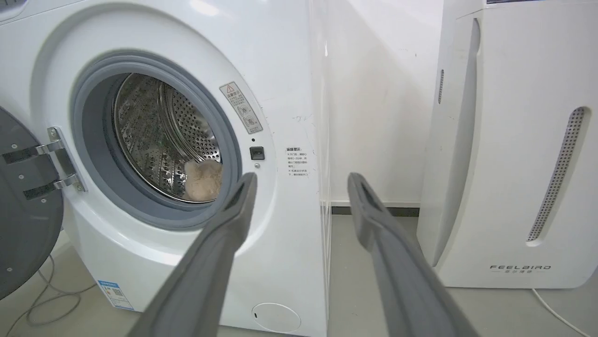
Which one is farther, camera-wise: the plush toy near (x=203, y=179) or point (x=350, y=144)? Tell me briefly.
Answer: Point (x=350, y=144) is the farther one.
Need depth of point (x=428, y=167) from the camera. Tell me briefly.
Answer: Approximately 26 inches.
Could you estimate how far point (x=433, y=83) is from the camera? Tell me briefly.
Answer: Maybe 29 inches.
